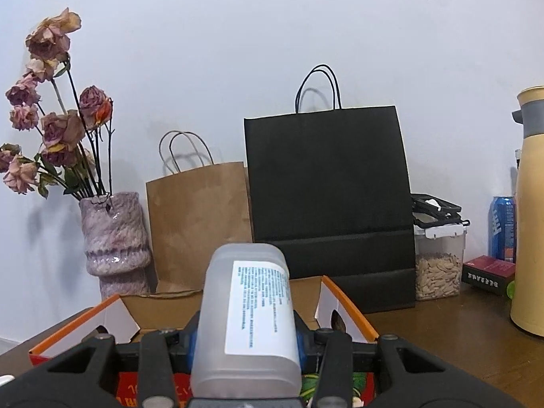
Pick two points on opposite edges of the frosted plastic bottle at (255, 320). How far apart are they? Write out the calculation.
True size ≈ 3.4 cm
Endpoints: (199, 320), (293, 320)
Size in pixels = 293 − 199 = 94 px
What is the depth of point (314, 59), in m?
0.502
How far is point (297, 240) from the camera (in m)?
0.451
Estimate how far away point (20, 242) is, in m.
0.703
